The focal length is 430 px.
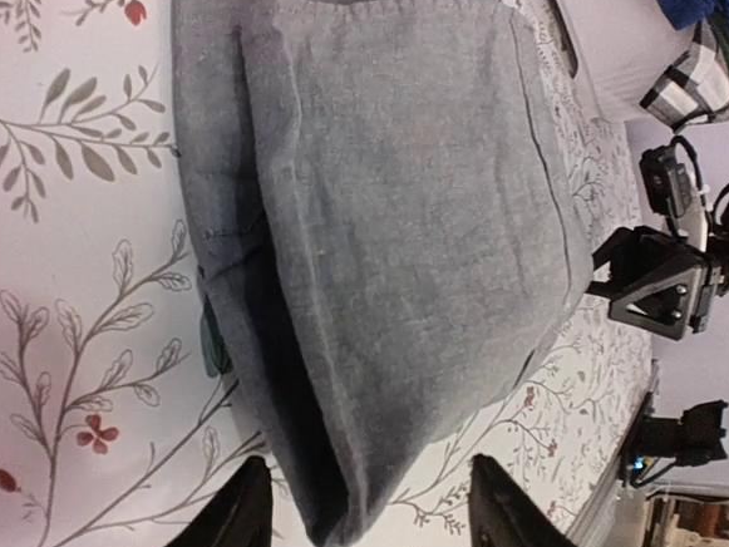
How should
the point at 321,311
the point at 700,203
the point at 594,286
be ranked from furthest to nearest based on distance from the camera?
the point at 594,286, the point at 700,203, the point at 321,311

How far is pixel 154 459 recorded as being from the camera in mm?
113

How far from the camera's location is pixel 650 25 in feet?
1.012

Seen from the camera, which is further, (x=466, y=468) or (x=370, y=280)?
(x=466, y=468)

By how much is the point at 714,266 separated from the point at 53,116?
394 mm

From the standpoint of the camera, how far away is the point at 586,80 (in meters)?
0.404

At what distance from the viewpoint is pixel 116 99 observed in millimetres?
110

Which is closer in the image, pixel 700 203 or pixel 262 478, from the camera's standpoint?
pixel 262 478

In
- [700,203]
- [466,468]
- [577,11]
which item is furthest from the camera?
[577,11]

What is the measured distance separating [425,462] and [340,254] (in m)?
0.129

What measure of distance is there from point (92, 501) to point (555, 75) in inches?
18.50

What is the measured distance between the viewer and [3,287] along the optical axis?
0.087m

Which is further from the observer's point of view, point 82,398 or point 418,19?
point 418,19

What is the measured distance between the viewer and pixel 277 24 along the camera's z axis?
12.2 centimetres

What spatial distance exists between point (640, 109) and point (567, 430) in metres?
0.337

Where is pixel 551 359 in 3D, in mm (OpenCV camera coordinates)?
(144, 67, 304)

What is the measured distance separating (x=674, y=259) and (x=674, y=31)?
0.229 m

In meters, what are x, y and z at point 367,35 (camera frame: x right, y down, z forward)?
(0.001, -0.084, 0.135)

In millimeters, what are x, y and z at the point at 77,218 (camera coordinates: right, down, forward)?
(-82, -15, 103)

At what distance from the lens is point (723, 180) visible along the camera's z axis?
1.775 ft

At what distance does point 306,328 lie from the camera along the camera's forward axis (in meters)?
0.116

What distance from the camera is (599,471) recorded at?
15.96 inches

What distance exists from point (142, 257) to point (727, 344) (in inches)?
34.20
